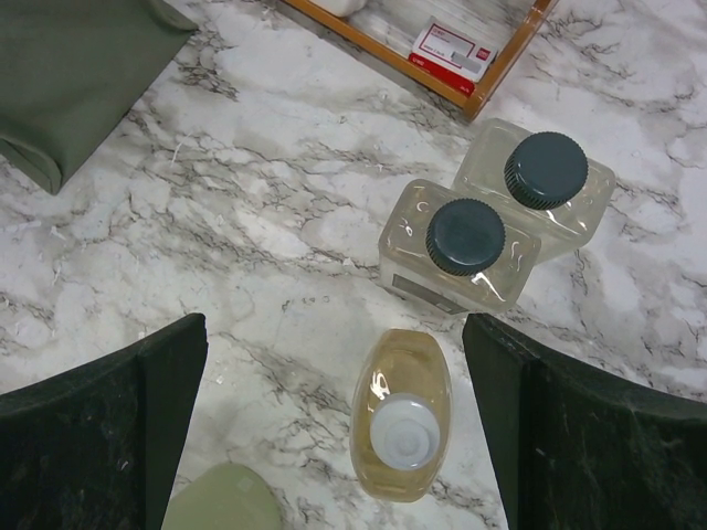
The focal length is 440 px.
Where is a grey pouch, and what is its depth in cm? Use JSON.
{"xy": [80, 60], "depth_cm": 38.1}
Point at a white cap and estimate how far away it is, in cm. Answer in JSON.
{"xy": [403, 422], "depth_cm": 18.3}
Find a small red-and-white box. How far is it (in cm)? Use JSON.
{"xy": [455, 57], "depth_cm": 38.0}
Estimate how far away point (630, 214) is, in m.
0.37
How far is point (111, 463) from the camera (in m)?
0.09
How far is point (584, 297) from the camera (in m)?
0.37
